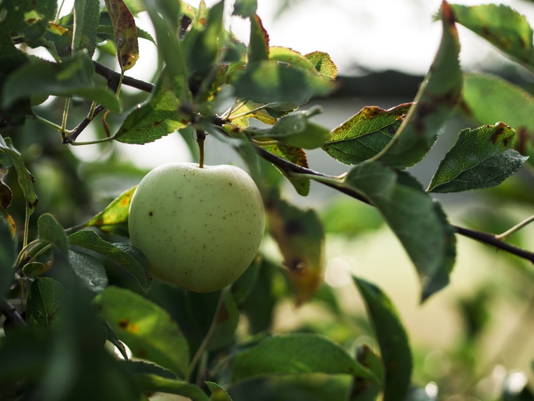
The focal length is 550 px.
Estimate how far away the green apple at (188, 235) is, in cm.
37.9
